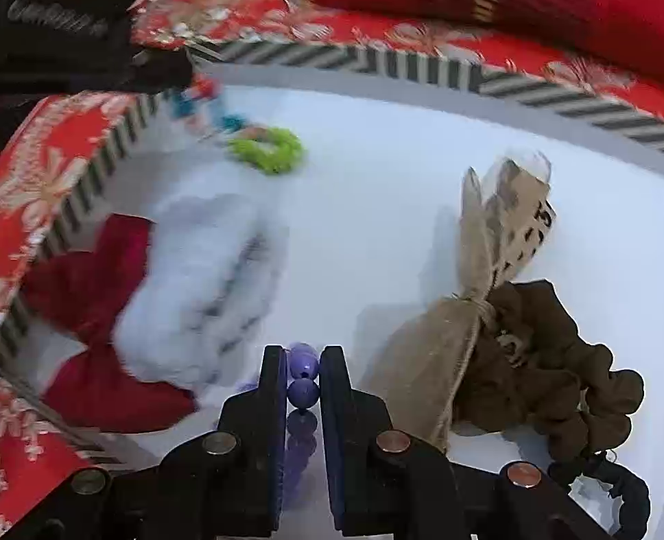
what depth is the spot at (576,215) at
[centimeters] I'd say 18 centimetres.
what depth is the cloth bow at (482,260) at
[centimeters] I'd say 14 centimetres.
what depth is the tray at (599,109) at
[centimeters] I'd say 17 centimetres.
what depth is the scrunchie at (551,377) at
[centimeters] I'd say 13 centimetres.
